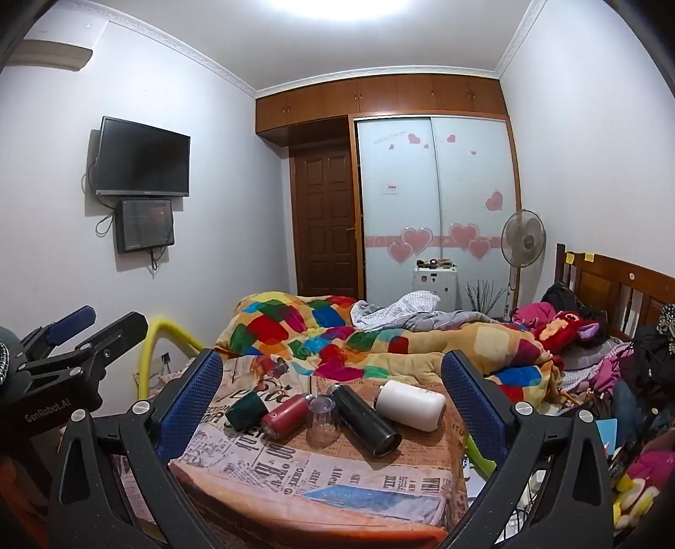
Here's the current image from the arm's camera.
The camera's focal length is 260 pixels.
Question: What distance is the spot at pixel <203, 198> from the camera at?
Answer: It's about 175.2 centimetres away.

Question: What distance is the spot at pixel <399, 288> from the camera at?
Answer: It's about 234.5 centimetres away.

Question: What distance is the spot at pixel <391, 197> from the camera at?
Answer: It's about 221.3 centimetres away.

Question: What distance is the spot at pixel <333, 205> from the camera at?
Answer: It's about 295.6 centimetres away.

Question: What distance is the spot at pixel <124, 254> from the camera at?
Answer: It's about 111.0 centimetres away.

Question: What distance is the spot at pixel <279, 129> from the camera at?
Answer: It's about 236.6 centimetres away.

